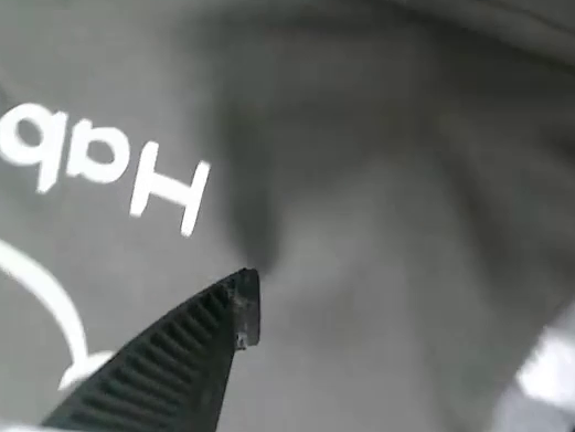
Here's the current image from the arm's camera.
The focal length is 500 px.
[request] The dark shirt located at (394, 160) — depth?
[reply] ~12.9 centimetres.
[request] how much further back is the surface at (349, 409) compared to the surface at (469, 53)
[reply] ~4.4 centimetres.
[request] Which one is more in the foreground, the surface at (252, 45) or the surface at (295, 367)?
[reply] The surface at (252, 45).
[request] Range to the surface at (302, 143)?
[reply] ~12.9 centimetres.
